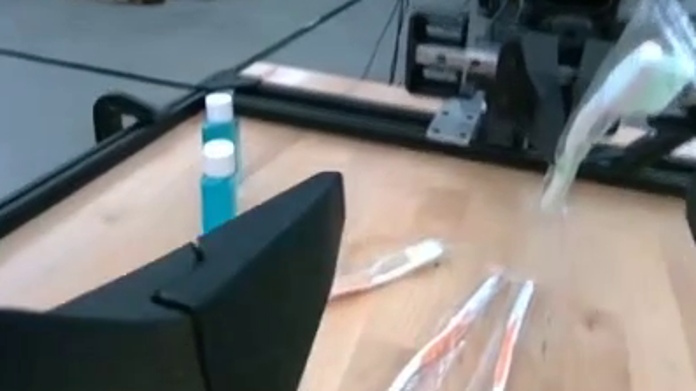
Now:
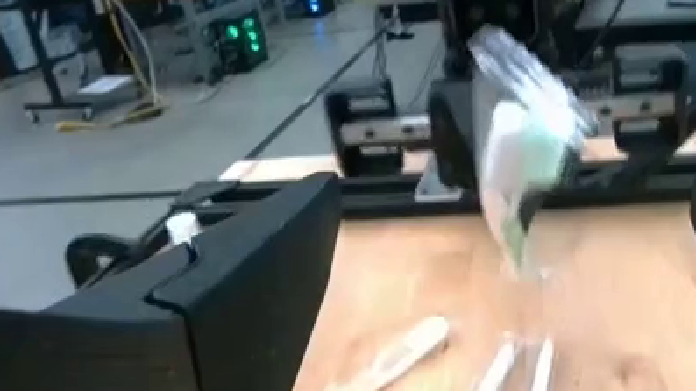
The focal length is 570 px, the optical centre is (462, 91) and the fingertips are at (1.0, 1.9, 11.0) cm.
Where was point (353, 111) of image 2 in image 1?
[429, 35]
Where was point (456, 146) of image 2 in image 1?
[516, 87]
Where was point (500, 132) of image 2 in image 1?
[641, 64]
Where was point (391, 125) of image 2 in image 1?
[462, 55]
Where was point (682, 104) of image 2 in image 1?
out of view
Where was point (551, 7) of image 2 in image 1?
out of view
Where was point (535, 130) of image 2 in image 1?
[672, 69]
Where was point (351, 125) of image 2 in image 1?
[427, 47]
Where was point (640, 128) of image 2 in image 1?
[674, 113]
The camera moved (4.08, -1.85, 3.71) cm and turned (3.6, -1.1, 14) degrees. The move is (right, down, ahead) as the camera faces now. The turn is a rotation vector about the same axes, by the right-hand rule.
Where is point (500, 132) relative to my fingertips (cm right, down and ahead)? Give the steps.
Same point in image 1: (641, 64)
Lens distortion: small
Corrected for the turn = (641, 64) rotated by (-3.6, 1.1, -14) degrees = (645, 55)
Shift in x = 645 - 500 = 145 px
Pixels from centre = 645 - 462 = 183 px
Depth = (focal length * move right - pixels from centre * move ahead) / shift = (570 * 4.08 - 183 * 3.71) / 145 = (2325.6 - 678.93) / 145 = 1646.67 / 145 = 11.4 cm
Right of the camera = (x - centre x) * depth / focal length = (500 - 462) * 11.4 / 570 = 0.8 cm
Down from the camera = (y - centre y) * depth / focal length = (132 - 91) * 11.4 / 570 = 0.8 cm
From the fingertips = (right, down, depth) - fingertips = (0.8, 0.8, 11.4) - (1.0, 1.9, 11.0) = (-0.2, -1.1, 0.4) cm
Between the fingers? maybe
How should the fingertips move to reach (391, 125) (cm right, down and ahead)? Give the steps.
Same point in image 1: (462, 55)
Lens distortion: small
Corrected for the turn = (462, 55) rotated by (-3.6, 1.1, -14) degrees = (468, 90)
Shift in x = 468 - 391 = 77 px
Pixels from centre = 468 - 462 = 6 px
Depth = (focal length * move right - pixels from centre * move ahead) / shift = (570 * 4.08 - 6 * 3.71) / 77 = (2325.6 - 22.26) / 77 = 2303.34 / 77 = 29.9 cm
Right of the camera = (x - centre x) * depth / focal length = (391 - 462) * 29.9 / 570 = -3.7 cm
Down from the camera = (y - centre y) * depth / focal length = (125 - 91) * 29.9 / 570 = 1.8 cm
From the fingertips = (right, down, depth) - fingertips = (-3.7, 1.8, 29.9) - (1.0, 1.9, 11.0) = (-4.7, -0.1, 18.9) cm
Between the fingers? no
